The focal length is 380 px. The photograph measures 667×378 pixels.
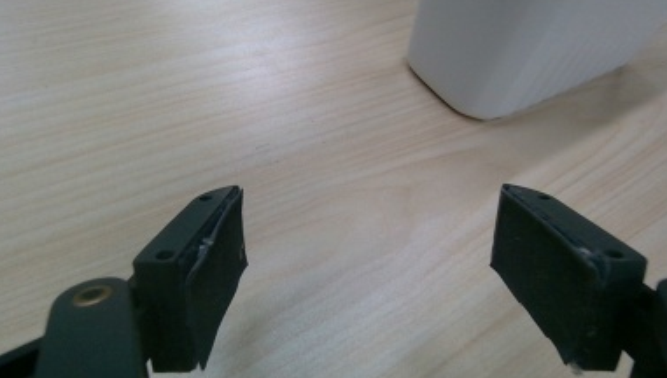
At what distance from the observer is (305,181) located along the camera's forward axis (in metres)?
0.163

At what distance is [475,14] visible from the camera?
15.9cm

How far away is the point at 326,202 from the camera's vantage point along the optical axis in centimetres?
15.8

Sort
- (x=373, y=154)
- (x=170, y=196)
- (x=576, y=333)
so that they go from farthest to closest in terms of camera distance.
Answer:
(x=373, y=154) → (x=170, y=196) → (x=576, y=333)

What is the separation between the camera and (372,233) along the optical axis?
5.95 inches

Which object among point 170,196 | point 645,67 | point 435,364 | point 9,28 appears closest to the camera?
point 435,364

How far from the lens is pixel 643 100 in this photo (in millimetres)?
221

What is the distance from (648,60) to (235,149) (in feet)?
0.890

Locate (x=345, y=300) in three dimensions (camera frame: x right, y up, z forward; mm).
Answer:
(4, -39, 135)

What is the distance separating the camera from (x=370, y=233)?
0.151 metres

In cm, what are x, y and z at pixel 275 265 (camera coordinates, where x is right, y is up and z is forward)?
(-2.1, -2.8, 14.0)

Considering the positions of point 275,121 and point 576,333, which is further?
point 275,121

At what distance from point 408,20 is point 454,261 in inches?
6.69

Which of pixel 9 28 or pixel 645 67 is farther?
pixel 645 67

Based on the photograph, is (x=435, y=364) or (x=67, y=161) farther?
(x=67, y=161)

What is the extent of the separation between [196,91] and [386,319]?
0.456 ft

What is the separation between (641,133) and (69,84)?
296 millimetres

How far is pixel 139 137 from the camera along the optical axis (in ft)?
0.551

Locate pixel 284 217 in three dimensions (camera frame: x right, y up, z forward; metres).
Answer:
(-0.020, -0.012, 0.152)

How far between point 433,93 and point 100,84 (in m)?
0.170

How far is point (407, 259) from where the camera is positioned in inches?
5.74

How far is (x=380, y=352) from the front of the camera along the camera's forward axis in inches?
4.95

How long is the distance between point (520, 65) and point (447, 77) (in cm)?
3.5
